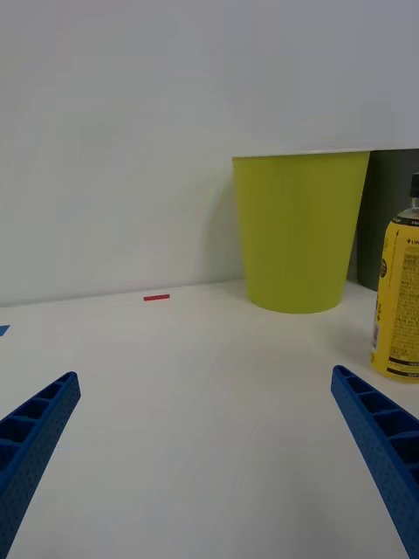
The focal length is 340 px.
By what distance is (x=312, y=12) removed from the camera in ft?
1.794

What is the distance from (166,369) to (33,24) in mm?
512

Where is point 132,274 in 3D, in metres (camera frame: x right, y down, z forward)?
(-0.139, -0.012, 0.628)

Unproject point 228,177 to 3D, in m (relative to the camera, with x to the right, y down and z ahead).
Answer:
(0.035, -0.182, 0.603)

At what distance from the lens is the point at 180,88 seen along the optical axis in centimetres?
54.3

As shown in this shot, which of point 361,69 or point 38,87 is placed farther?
point 361,69

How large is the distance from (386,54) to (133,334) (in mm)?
631

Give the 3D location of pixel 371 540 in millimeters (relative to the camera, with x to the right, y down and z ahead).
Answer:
(95, 151, 198)

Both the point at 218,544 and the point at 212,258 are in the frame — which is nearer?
the point at 218,544

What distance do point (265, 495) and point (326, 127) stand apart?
589 mm

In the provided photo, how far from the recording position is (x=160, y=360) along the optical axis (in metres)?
0.412

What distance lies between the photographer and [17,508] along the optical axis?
0.317 ft

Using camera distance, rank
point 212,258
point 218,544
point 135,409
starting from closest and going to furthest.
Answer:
point 218,544, point 135,409, point 212,258

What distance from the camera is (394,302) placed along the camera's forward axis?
33.1 centimetres

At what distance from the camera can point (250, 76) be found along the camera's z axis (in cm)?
55.8

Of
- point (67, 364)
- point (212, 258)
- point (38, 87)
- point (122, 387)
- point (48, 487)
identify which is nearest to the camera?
point (48, 487)

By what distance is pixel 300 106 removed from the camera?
1.928ft

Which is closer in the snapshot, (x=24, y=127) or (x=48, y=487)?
(x=48, y=487)

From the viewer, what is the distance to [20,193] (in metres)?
0.543

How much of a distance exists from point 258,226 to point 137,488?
14.12 inches

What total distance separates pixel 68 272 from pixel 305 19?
0.575m

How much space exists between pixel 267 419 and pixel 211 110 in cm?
48.1

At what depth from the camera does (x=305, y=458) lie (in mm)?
261
